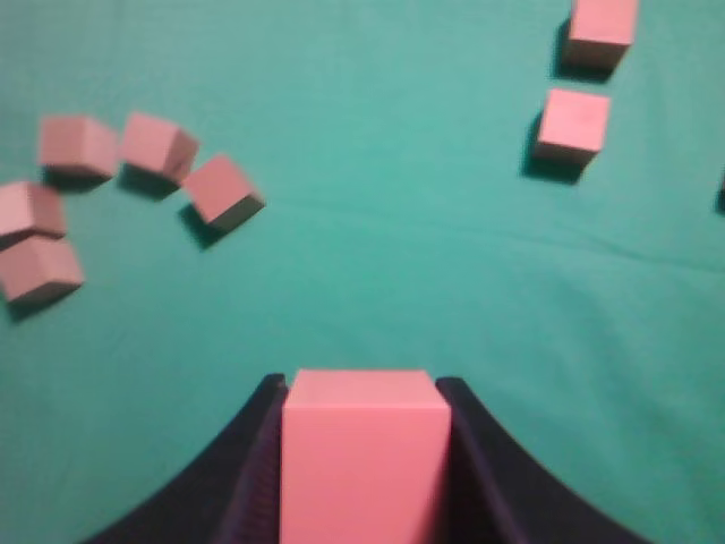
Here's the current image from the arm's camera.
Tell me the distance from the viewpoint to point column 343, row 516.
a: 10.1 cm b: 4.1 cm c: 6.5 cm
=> a
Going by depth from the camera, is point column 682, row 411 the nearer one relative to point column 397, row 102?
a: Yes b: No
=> a
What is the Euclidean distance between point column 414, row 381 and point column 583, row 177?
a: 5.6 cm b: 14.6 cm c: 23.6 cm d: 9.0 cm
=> c
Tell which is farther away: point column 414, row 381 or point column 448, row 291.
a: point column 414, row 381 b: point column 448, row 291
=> b
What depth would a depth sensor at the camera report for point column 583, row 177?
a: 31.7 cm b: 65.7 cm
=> a
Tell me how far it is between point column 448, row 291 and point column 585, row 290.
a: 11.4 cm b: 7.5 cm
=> b
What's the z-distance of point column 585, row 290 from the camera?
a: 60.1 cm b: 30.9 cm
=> b
